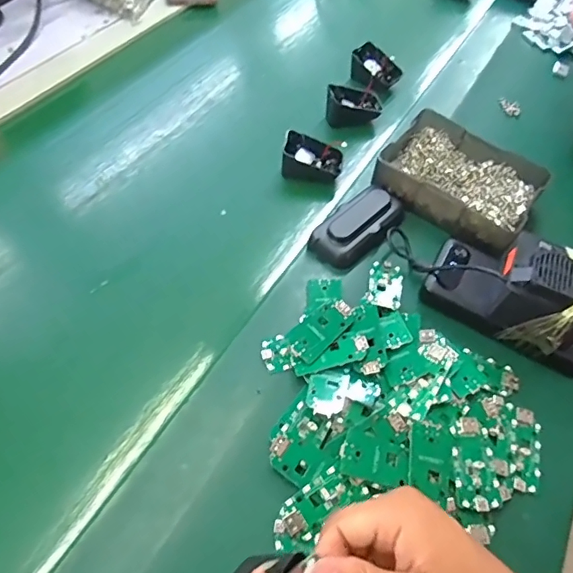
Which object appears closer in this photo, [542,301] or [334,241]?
[542,301]

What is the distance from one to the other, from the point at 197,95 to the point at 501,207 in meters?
0.408

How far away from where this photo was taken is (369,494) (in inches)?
13.84

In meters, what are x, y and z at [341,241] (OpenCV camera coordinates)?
(0.053, -0.043, 0.461)

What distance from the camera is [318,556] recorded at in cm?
25.1

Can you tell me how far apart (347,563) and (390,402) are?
0.159 m

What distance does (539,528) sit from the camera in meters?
0.356

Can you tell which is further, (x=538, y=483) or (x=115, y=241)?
(x=115, y=241)

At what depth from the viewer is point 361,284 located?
452 mm

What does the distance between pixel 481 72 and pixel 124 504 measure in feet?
2.310

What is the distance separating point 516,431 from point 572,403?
65 millimetres

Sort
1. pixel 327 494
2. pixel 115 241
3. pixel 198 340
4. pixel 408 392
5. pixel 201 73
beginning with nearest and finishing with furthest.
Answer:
pixel 327 494 → pixel 408 392 → pixel 201 73 → pixel 115 241 → pixel 198 340

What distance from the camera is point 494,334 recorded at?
0.426 metres

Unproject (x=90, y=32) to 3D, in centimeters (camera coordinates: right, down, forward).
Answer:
(-28.6, -37.2, 70.6)

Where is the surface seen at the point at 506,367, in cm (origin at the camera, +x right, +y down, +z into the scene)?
(19.4, 7.1, 41.9)

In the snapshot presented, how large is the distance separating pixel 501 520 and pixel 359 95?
1.599 ft

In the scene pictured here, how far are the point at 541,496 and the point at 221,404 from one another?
25.6 centimetres

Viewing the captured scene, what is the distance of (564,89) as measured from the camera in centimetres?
67.4

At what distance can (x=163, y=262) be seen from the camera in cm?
99.9

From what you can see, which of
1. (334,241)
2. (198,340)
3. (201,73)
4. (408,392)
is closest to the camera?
(408,392)

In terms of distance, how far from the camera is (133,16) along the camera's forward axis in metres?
0.716

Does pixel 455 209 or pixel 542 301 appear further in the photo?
pixel 455 209

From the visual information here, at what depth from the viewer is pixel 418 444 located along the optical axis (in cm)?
36.7
